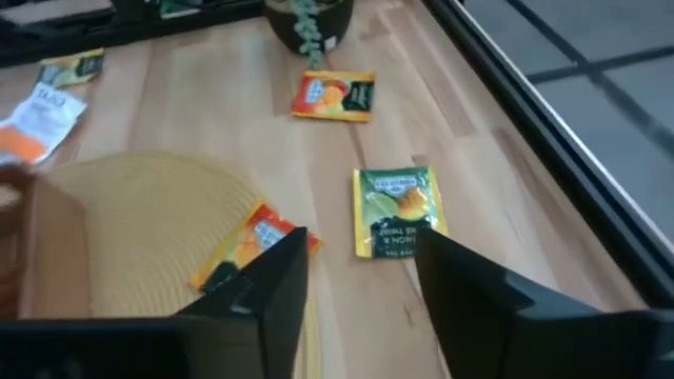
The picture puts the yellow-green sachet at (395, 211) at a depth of 255 millimetres.
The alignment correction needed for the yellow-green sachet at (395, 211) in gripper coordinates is 34 millimetres right and 49 millimetres down.
